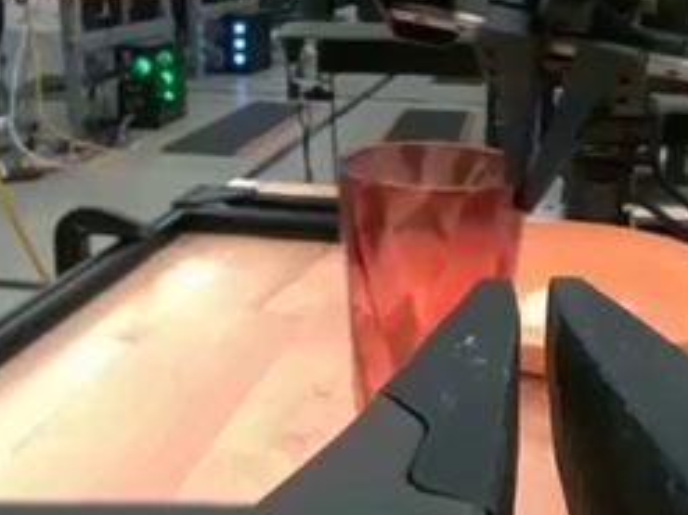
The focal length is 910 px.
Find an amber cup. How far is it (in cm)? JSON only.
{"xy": [427, 212], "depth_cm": 37.5}
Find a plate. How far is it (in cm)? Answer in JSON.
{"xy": [669, 282], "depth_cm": 65.4}
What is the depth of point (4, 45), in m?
4.731
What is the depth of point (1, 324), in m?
0.569
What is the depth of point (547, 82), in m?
0.420
